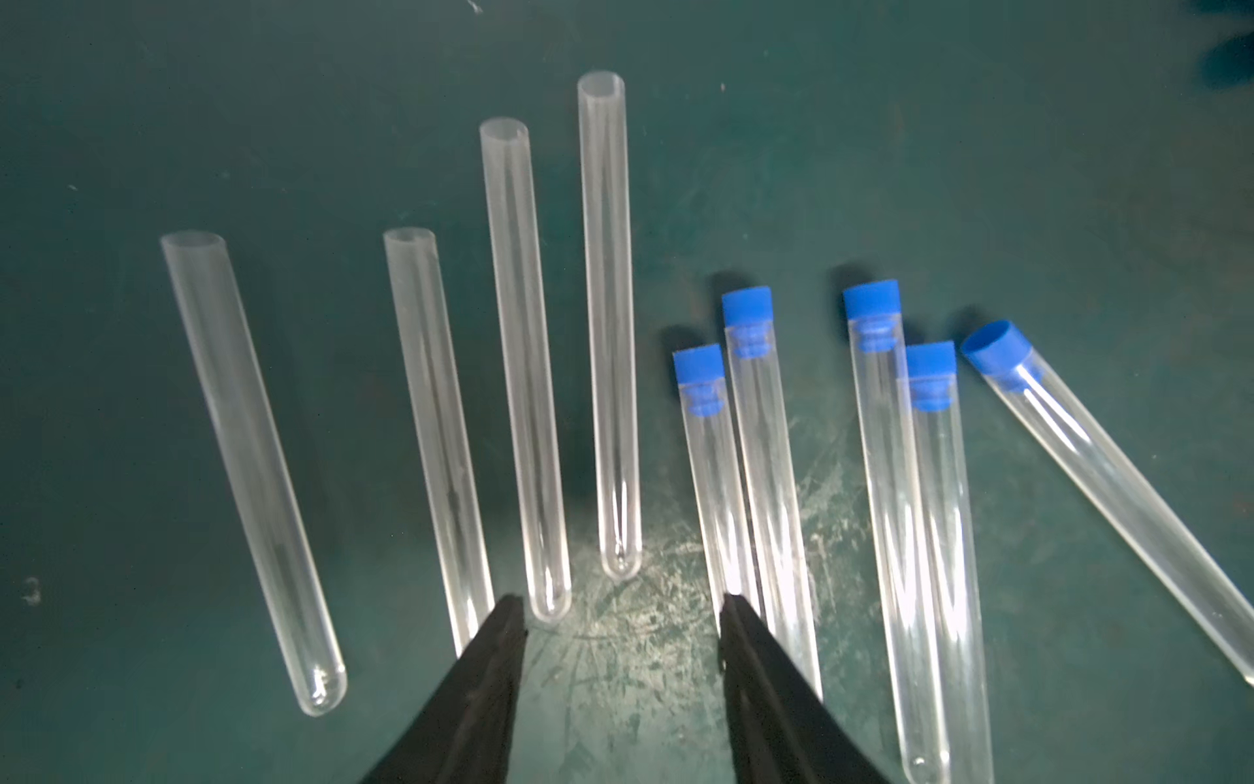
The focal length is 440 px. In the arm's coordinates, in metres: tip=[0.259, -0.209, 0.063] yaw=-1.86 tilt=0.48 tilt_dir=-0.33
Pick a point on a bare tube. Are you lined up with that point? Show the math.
Bare tube: pixel (407, 243)
Spot straight below the gripper: (619, 547)
Gap right in the image ~ -0.067 m
Gap up in the image ~ 0.093 m
Image right, in the arm's axes = (cos(yaw), sin(yaw)) = (cos(-1.86), sin(-1.86)) = (-0.285, -0.958)
Image up, in the arm's axes = (-sin(yaw), cos(yaw)) = (0.958, -0.285)
Move = gap right * image right + gap up * image up = -0.067 * (-0.285, -0.958) + 0.093 * (0.958, -0.285) = (0.108, 0.038) m
Target = tip + move = (0.259, -0.209) + (0.108, 0.038) = (0.367, -0.171) m
Length of the move = sqrt(0.108**2 + 0.038**2) = 0.114 m
Lined up (within 0.02 m)? 0.114 >= 0.02, so no
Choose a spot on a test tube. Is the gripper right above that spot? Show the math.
Test tube: pixel (198, 259)
Spot straight below the gripper: (619, 547)
Gap right in the image ~ -0.134 m
Gap up in the image ~ 0.087 m
Image right, in the arm's axes = (cos(yaw), sin(yaw)) = (cos(-1.86), sin(-1.86)) = (-0.285, -0.958)
Image up, in the arm's axes = (-sin(yaw), cos(yaw)) = (0.958, -0.285)
Move = gap right * image right + gap up * image up = -0.134 * (-0.285, -0.958) + 0.087 * (0.958, -0.285) = (0.122, 0.104) m
Target = tip + move = (0.259, -0.209) + (0.122, 0.104) = (0.381, -0.105) m
Length of the move = sqrt(0.122**2 + 0.104**2) = 0.160 m
Lined up (within 0.02 m)? 0.160 >= 0.02, so no
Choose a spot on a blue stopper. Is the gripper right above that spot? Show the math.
Blue stopper: pixel (929, 360)
Spot straight below the gripper: (619, 547)
Gap right in the image ~ 0.099 m
Gap up in the image ~ 0.057 m
Image right, in the arm's axes = (cos(yaw), sin(yaw)) = (cos(-1.86), sin(-1.86)) = (-0.285, -0.958)
Image up, in the arm's axes = (-sin(yaw), cos(yaw)) = (0.958, -0.285)
Move = gap right * image right + gap up * image up = 0.099 * (-0.285, -0.958) + 0.057 * (0.958, -0.285) = (0.026, -0.111) m
Target = tip + move = (0.259, -0.209) + (0.026, -0.111) = (0.285, -0.320) m
Length of the move = sqrt(0.026**2 + (-0.111)**2) = 0.114 m
Lined up (within 0.02 m)? 0.114 >= 0.02, so no
